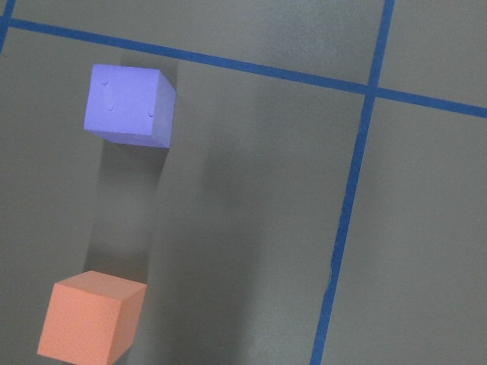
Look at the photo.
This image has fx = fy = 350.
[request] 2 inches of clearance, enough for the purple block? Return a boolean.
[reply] false
